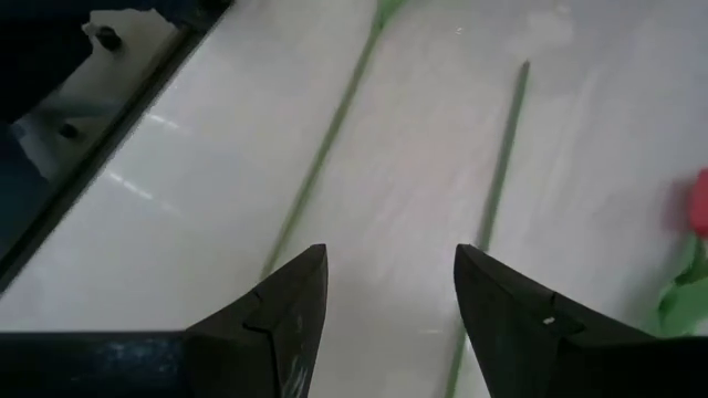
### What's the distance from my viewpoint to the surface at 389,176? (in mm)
The depth is 205 mm.

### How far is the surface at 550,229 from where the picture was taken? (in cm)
The camera is 19.9 cm from the surface at 550,229.

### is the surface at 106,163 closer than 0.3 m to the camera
Yep.

